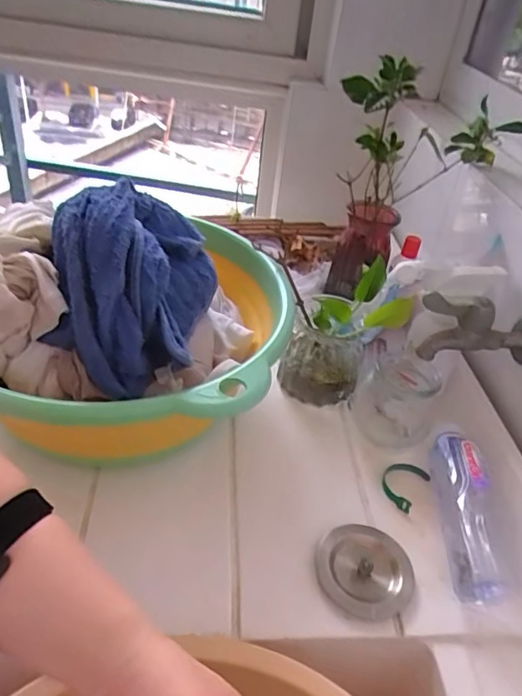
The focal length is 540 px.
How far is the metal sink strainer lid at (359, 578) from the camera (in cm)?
47.7
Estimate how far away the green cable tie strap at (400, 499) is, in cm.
56.4
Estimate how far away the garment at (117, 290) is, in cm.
47.0
